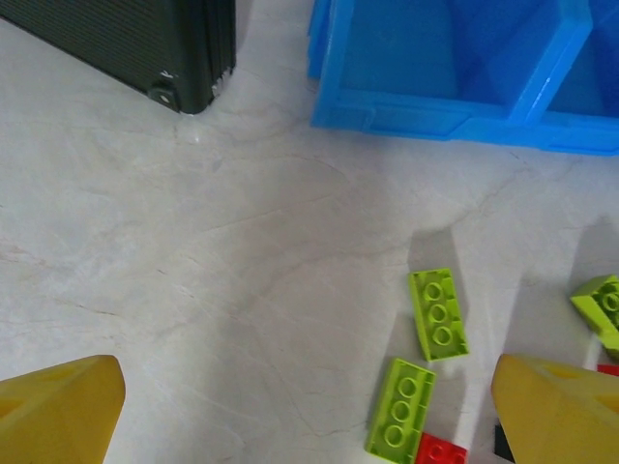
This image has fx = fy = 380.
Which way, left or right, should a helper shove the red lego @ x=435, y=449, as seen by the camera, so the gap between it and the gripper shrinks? left
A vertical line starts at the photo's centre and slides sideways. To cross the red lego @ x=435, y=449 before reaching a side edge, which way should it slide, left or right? right
